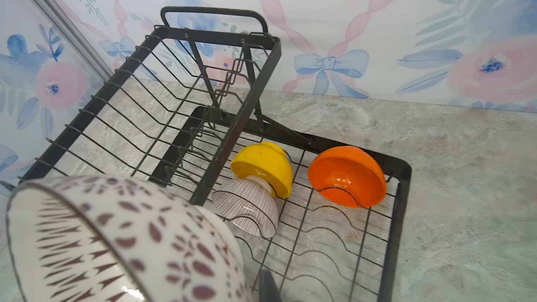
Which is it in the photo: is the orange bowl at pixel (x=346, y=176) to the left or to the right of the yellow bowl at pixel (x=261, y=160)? right
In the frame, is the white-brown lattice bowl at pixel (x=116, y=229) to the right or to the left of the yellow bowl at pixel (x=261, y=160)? left
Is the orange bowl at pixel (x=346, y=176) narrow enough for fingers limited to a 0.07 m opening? no
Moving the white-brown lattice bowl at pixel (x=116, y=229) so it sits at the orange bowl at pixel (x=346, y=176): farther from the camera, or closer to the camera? farther
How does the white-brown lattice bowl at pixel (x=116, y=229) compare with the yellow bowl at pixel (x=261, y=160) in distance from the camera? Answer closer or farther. closer
